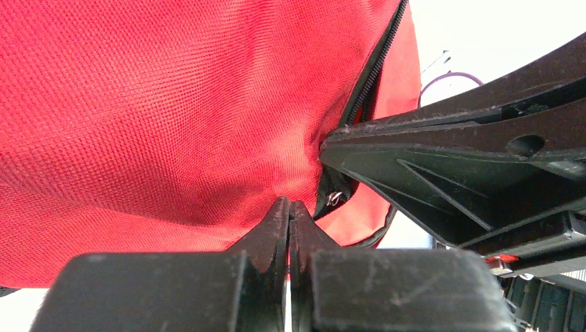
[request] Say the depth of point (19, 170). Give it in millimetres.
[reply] 73
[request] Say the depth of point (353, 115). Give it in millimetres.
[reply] 163
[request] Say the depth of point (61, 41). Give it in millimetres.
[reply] 75
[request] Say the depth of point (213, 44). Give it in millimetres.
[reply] 103
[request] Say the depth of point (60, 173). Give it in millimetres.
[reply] 78
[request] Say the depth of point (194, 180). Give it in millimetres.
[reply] 113
